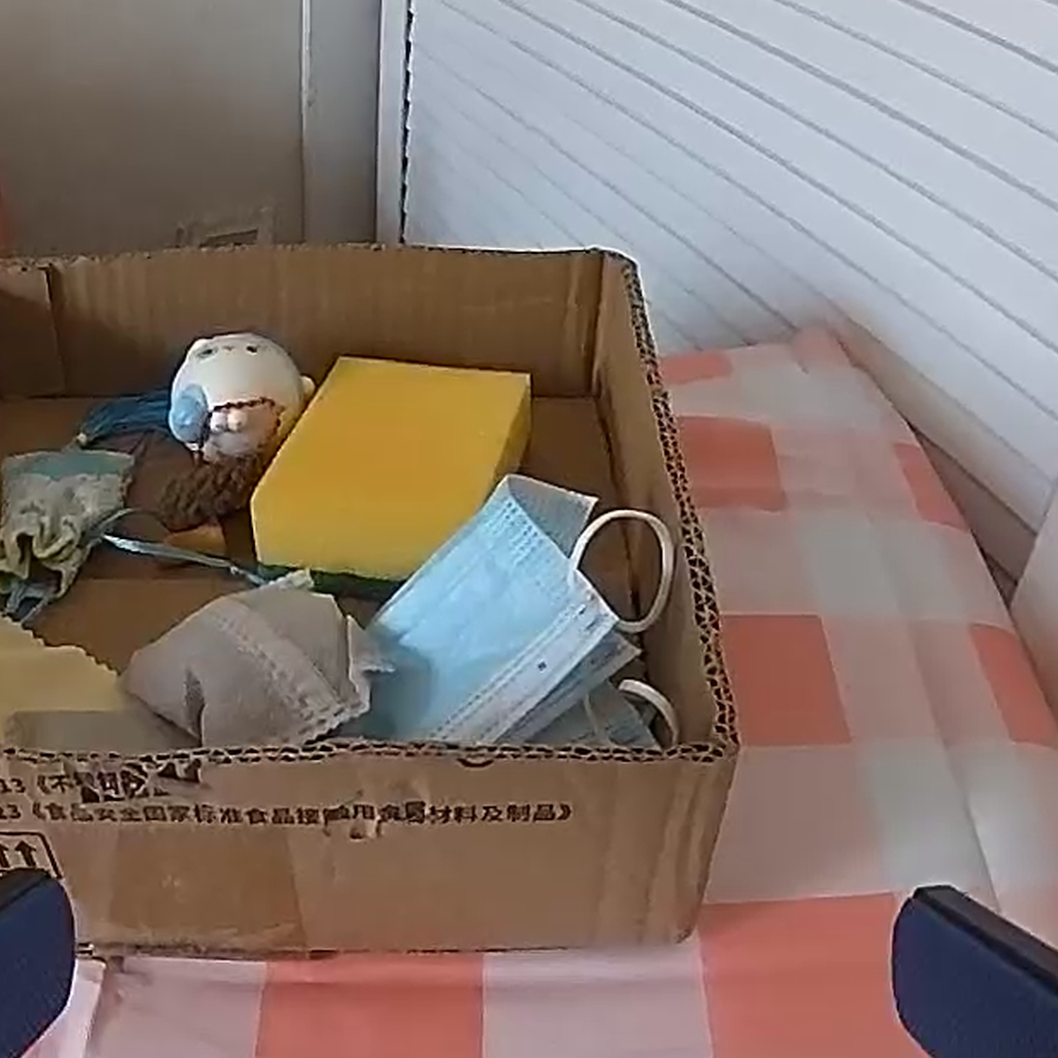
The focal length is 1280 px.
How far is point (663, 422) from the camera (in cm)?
36.0
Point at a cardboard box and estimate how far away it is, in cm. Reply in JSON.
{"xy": [336, 844], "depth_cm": 27.2}
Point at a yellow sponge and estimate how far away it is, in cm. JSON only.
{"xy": [392, 451], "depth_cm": 38.9}
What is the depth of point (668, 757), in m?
0.260
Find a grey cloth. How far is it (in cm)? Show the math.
Location: (269, 666)
Edge pixels: (183, 730), (346, 616)
Span in the image = √((346 − 183)² + (730 − 616)²) = 199 px
Actual span ≈ 5.0 cm
Depth = focal length × actual span / span in the image = 1280 × 5.0 / 199 = 32.2 cm
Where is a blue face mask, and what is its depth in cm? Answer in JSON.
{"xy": [497, 635], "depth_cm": 31.1}
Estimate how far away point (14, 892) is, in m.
0.128
